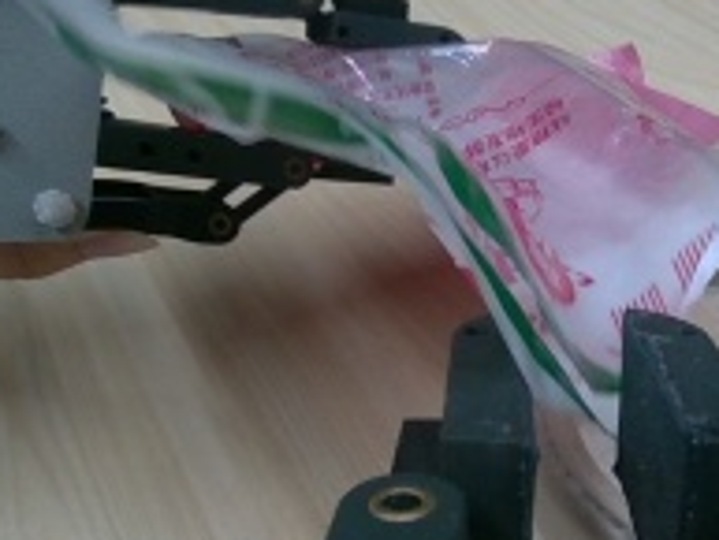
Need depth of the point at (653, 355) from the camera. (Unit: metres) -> 0.084 metres
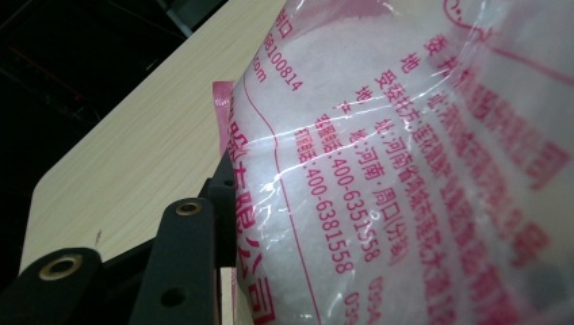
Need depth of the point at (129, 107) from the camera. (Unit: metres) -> 0.395 metres
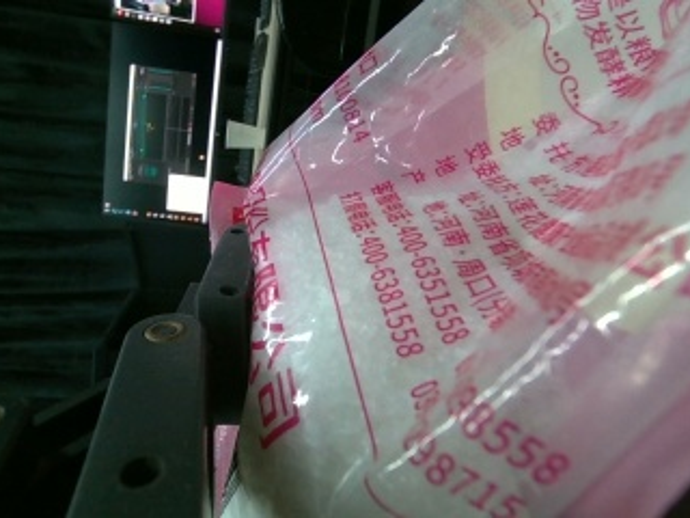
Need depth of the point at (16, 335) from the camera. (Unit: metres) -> 2.109 metres
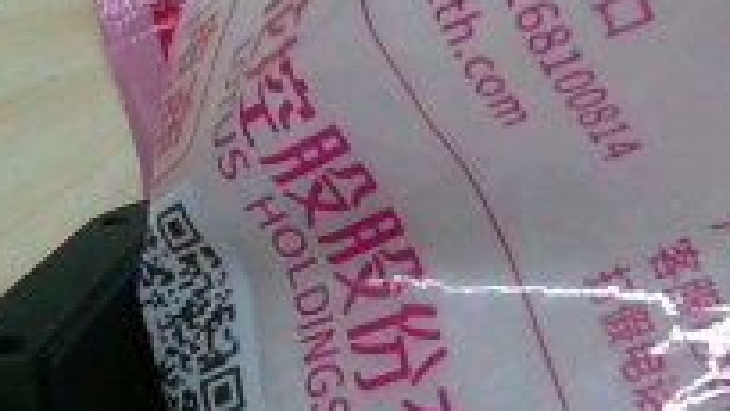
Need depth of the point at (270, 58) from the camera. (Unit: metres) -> 0.070 metres
